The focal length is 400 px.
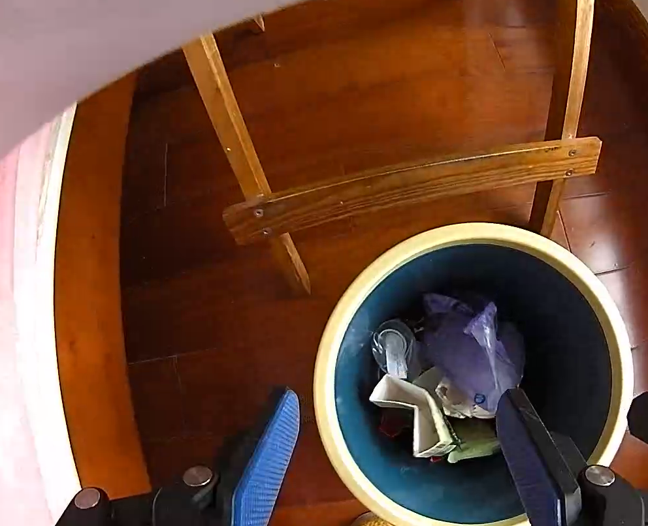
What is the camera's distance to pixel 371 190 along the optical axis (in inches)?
15.11

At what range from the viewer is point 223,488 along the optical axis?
7.2cm

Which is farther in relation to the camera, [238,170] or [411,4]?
[411,4]

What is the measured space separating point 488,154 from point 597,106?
418 millimetres

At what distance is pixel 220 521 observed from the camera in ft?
0.208

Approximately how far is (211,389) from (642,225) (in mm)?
731

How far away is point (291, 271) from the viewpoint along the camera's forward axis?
543 mm

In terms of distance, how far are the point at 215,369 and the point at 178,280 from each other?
0.495ft

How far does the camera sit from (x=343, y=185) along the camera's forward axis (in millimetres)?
381

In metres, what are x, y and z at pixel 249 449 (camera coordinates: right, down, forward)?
(-0.019, 0.042, 0.085)

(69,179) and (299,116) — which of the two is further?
(299,116)

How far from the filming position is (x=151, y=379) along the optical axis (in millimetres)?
581

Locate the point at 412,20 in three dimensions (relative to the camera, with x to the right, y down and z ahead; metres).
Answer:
(0.148, -0.473, 0.663)

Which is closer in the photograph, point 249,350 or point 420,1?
point 249,350

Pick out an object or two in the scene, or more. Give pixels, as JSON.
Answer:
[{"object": "round bin", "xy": [328, 373]}]

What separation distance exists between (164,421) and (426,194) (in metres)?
0.507

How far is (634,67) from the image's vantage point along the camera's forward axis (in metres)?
0.569

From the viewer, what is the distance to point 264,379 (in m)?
0.560
